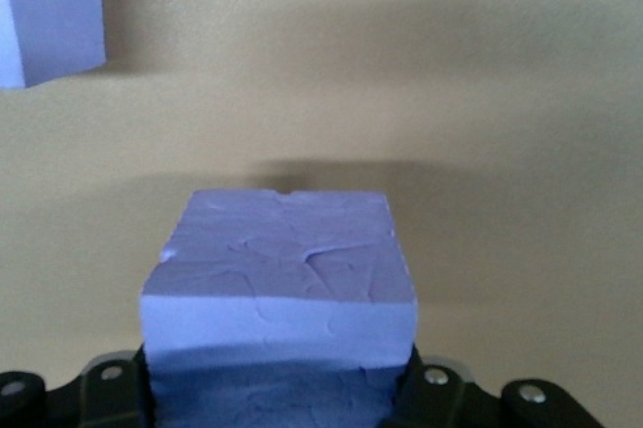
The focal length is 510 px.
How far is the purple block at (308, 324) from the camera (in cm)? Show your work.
Real size ≈ 6.0 cm
Endpoints: (143, 324), (415, 324)
Size in pixels = 415 − 143 = 272 px
Distance = focal length × real size / size in pixels = 510 × 6.0 / 272 = 11.2 cm
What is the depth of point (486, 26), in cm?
19.2
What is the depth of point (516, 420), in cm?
10.0
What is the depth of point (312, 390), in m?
0.12
